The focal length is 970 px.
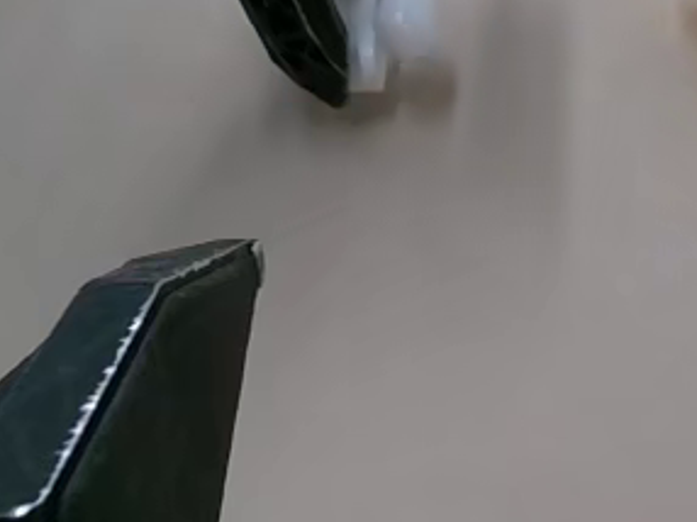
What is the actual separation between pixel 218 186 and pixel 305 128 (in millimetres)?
38

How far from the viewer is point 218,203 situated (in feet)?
1.05

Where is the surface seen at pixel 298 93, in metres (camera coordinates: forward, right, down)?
(0.355, -0.018, -0.061)

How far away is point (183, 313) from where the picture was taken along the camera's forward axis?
79 mm

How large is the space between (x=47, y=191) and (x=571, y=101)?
0.591 ft

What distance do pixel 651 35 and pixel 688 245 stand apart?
0.354ft

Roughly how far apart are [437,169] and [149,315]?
0.25 m

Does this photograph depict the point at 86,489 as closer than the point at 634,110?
Yes

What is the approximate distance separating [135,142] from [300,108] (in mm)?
58

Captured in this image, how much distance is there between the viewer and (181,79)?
0.37 meters

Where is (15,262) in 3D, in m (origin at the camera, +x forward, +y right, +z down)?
(0.315, -0.101, 0.000)

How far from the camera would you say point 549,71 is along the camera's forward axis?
34.5 cm

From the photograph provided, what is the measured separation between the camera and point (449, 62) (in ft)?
1.17

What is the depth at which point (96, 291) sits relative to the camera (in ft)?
0.26

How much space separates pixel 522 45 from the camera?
1.172ft

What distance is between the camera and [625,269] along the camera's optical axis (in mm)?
280

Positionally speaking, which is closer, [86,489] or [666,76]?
[86,489]

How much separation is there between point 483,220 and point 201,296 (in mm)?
225

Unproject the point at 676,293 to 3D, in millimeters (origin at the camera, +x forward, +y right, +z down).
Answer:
(271, 95, 10)

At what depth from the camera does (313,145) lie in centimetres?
33.6

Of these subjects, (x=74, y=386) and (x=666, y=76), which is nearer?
(x=74, y=386)
